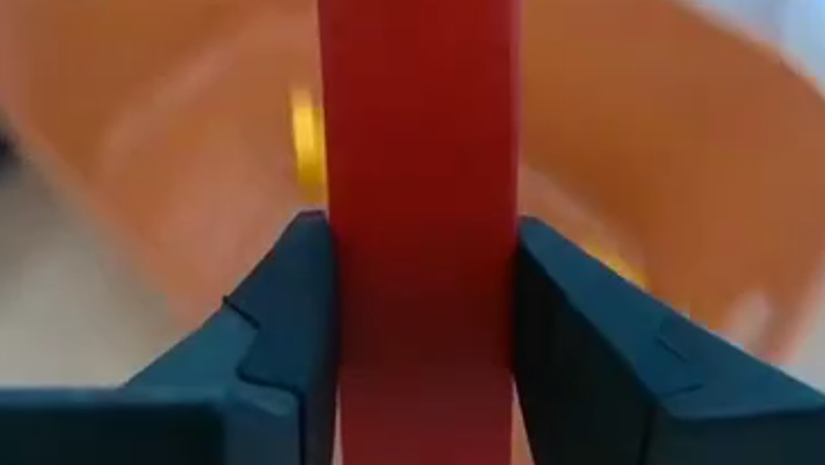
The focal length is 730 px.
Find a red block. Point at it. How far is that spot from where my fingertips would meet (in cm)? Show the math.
Where the fingertips would meet: pixel (421, 255), depth: about 11.0 cm
Red block: pixel (420, 23), depth: about 9.0 cm
Ahead = object depth - fingertip depth = 9.0 - 11.0 = -2.0 cm
Right of the fingertips: about -0.2 cm
Down from the fingertips: about -3.2 cm
Distance = sqrt(ahead^2 + right^2 + down^2) = sqrt((-2.0)^2 + (-0.2)^2 + (-3.2)^2) = 3.8 cm
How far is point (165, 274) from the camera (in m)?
0.259
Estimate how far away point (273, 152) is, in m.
0.372
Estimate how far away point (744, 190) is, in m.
0.273
